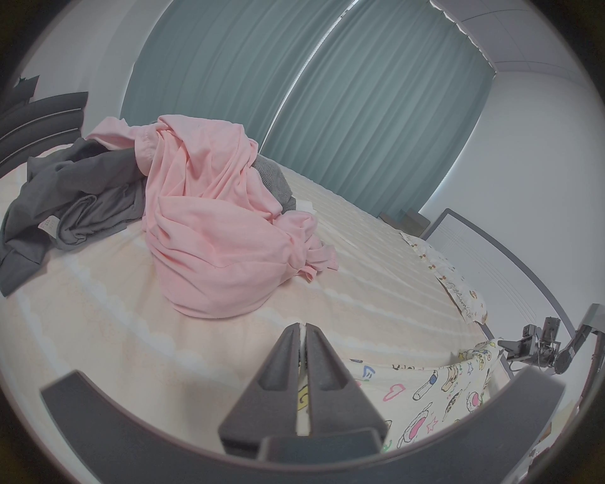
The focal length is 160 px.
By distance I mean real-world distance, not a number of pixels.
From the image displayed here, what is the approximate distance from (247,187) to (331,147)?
1271mm

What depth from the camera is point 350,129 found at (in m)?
1.125

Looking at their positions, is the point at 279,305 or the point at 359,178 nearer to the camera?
the point at 279,305

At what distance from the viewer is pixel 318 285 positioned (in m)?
0.254

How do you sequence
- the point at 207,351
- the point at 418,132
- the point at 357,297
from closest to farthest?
1. the point at 207,351
2. the point at 357,297
3. the point at 418,132

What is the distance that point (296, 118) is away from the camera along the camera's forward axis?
1079 mm

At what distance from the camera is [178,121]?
164mm

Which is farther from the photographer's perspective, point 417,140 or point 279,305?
point 417,140

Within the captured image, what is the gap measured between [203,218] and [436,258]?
3.666 ft

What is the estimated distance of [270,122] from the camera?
1.090 meters

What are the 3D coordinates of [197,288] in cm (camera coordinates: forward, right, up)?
(11.4, -8.2, -3.6)

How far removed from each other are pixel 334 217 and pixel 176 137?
1.741 ft

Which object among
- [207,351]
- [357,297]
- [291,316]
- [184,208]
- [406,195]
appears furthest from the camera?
[406,195]

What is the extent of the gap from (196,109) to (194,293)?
64.53 inches

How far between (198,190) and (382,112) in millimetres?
1525

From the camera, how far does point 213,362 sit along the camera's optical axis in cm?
10.7

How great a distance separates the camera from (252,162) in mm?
211

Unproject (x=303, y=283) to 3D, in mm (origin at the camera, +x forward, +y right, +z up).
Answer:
(240, 3, -61)

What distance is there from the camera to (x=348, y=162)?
1274 mm

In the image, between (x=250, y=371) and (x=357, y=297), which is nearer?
(x=250, y=371)

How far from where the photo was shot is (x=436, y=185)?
1363 mm

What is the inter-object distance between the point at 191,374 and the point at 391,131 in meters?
1.684

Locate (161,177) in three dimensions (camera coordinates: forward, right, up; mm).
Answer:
(148, -166, 77)
